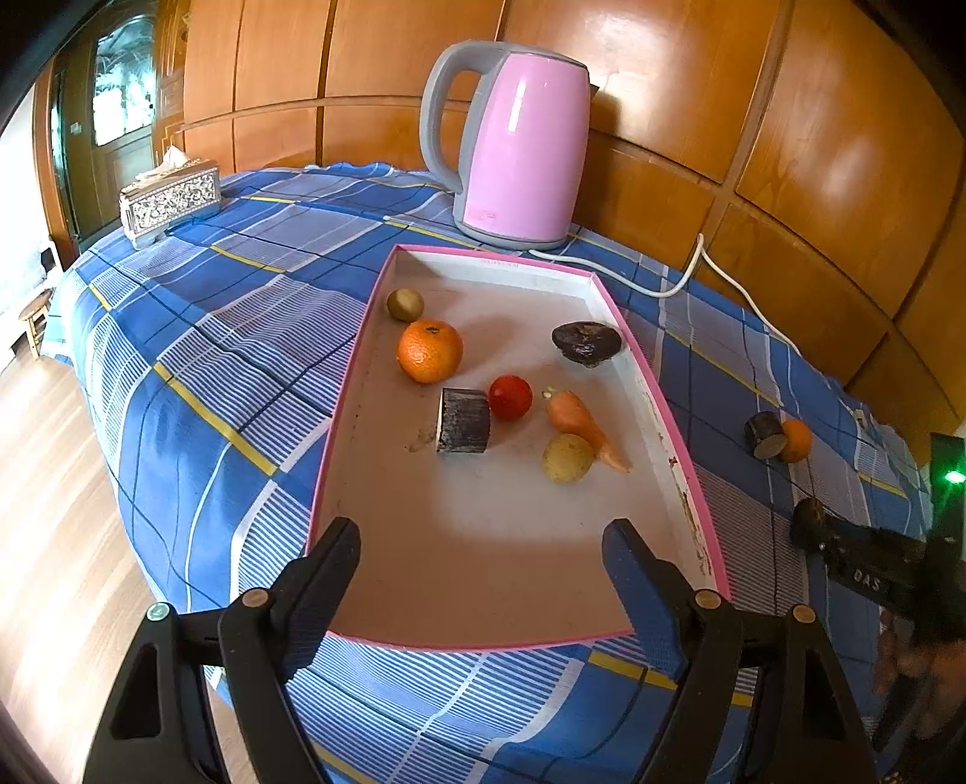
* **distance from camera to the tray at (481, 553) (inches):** 6.5
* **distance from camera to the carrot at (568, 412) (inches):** 8.2
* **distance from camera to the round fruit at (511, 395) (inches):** 8.2
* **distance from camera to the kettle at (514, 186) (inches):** 13.2
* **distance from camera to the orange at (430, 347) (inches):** 8.1
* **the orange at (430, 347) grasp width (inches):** 1.5
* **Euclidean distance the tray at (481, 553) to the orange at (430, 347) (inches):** 4.5
